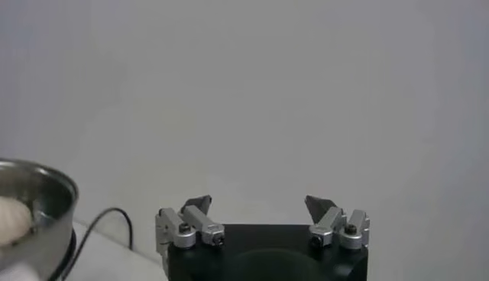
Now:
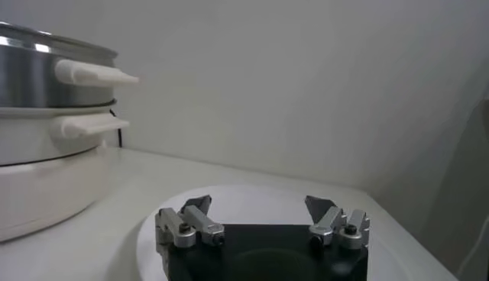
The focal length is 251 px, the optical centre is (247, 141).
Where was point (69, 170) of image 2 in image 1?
out of view
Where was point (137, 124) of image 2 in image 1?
[148, 228]
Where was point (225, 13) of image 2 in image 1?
[254, 116]
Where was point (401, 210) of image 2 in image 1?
out of view
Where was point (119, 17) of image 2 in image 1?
[138, 111]
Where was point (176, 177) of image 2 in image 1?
out of view
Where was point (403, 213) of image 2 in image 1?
out of view
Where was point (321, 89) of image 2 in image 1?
[392, 240]
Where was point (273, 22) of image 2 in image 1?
[319, 133]
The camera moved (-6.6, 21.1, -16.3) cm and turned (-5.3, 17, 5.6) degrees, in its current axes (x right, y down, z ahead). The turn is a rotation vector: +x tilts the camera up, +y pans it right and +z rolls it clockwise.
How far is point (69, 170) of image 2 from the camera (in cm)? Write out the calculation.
Same point in image 1: out of view, so can't triangulate
Depth by eye ~ 30.2 cm
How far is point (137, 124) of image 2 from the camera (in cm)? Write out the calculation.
Same point in image 1: (148, 228)
Lens distortion: small
Without the rotation = (148, 228) rotated by (5.3, -17, -5.6) degrees = (63, 230)
Parallax in y = 230 - 124 = 106 px
Pixels from centre = 230 - 141 = 89 px
Depth = (focal length * move down - pixels from centre * move ahead) / parallax = (251 * 21.1 - 89 * (-16.3)) / 106 = (5296.1 - (-1450.7)) / 106 = 6746.8 / 106 = 63.6 cm
